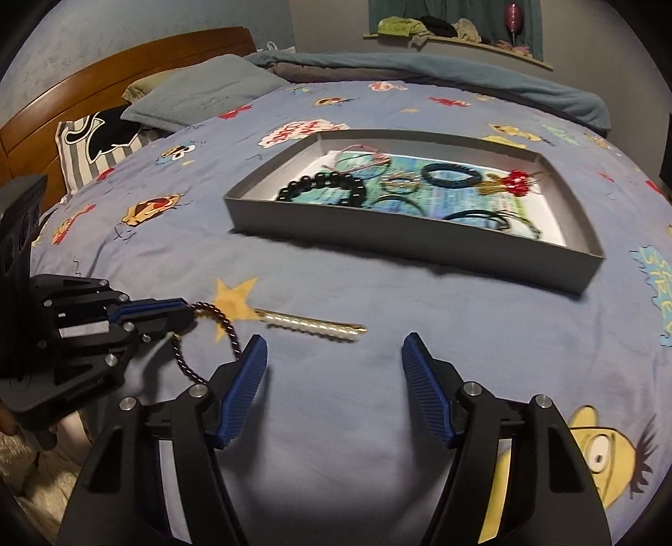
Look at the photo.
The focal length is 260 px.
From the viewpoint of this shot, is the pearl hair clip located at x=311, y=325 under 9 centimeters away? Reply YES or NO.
NO

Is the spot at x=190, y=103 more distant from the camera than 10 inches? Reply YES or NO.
YES

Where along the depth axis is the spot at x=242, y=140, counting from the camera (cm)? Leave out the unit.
43.4

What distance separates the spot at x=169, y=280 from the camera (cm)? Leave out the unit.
18.5

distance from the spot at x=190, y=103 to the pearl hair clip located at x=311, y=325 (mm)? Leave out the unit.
915

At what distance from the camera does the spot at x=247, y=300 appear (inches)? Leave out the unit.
6.4

